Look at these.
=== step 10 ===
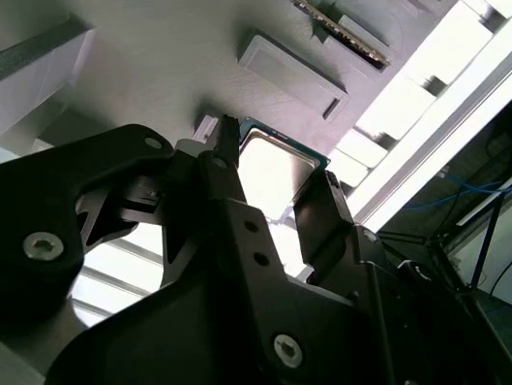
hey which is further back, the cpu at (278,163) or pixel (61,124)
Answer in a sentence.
Pixel (61,124) is further away.

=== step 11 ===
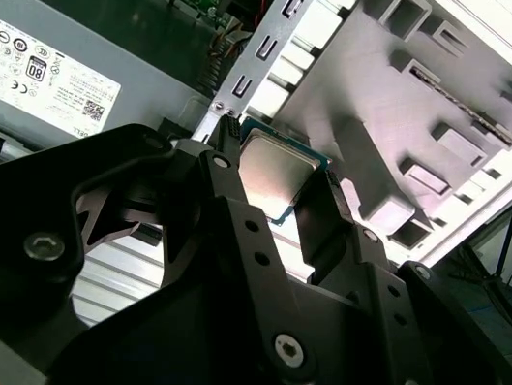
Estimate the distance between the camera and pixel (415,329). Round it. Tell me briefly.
Roughly 0.08 m from the viewpoint.

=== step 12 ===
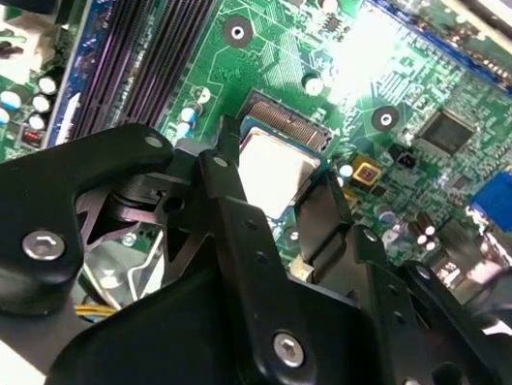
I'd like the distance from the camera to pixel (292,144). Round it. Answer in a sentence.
The depth is 0.15 m.

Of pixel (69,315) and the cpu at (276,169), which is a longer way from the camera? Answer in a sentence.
The cpu at (276,169) is the farther one.

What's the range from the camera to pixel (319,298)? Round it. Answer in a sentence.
The depth is 0.09 m.

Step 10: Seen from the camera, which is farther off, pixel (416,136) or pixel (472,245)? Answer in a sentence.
Pixel (472,245) sits farther back.

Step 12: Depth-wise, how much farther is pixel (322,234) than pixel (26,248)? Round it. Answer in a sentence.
It's 0.07 m farther away.

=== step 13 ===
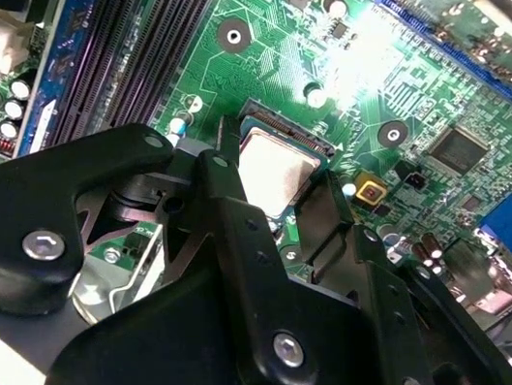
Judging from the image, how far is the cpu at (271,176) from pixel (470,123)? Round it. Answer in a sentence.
I get 0.08 m.

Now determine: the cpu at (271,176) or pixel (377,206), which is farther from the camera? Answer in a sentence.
Pixel (377,206) is deeper.

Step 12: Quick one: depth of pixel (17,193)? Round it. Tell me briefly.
Looks like 0.07 m.

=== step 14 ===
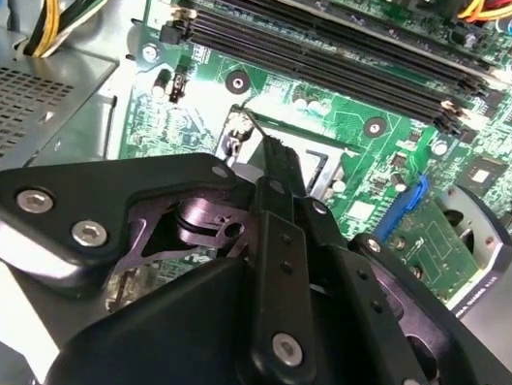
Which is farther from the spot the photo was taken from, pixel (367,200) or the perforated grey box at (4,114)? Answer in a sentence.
Pixel (367,200), it's more distant.

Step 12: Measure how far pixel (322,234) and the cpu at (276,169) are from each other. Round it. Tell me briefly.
About 0.03 m, straight-line.

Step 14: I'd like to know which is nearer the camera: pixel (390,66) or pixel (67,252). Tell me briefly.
pixel (67,252)

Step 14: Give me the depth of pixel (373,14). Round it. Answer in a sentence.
The depth is 0.17 m.

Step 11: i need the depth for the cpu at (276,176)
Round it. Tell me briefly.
Looks like 0.15 m.

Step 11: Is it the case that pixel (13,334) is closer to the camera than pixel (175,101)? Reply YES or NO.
YES

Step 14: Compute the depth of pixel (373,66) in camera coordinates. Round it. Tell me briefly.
Depth: 0.18 m.

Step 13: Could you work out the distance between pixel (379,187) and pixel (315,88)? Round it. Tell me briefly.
approx 0.05 m

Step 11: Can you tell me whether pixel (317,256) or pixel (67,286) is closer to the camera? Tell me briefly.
Pixel (67,286), by the look of it.

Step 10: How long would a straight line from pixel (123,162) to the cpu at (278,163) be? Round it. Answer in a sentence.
I get 0.06 m.

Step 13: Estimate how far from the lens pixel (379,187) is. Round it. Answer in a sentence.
That's 0.16 m.

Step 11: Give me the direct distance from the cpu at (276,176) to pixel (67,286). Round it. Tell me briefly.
About 0.09 m.

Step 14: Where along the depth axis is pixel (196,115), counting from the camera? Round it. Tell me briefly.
Depth: 0.20 m.

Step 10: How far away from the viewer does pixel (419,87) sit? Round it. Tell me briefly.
Around 0.21 m.

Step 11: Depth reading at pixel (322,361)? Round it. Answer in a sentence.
I'd estimate 0.07 m.

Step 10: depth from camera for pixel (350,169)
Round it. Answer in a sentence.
It's roughly 0.24 m from the lens.

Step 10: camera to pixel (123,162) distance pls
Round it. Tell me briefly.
Looks like 0.10 m.

